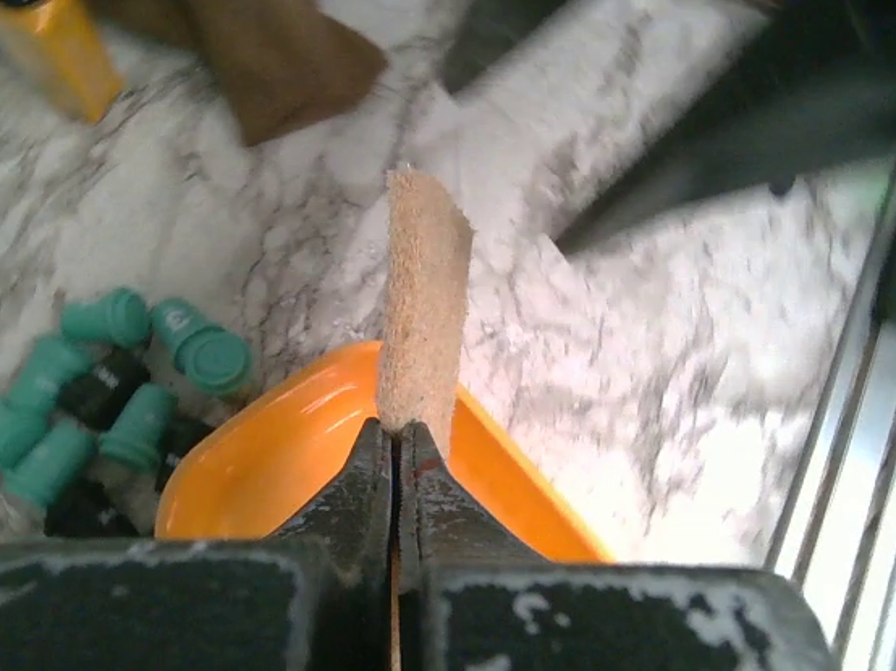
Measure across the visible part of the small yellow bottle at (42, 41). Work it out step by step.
Physical span ≈ 5.7 cm
Edges: (16, 62), (86, 8)
Apparent span = √((86 − 16)² + (62 − 8)²) = 88 px
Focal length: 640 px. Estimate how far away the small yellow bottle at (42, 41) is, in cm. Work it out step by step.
Depth = focal length × physical span / apparent span = 640 × 5.7 / 88 = 41.5 cm
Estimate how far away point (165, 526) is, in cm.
28.5
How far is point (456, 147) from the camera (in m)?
0.447
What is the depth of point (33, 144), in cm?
43.8
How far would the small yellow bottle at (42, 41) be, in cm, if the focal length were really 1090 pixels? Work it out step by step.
Depth = focal length × physical span / apparent span = 1090 × 5.7 / 88 = 70.6 cm
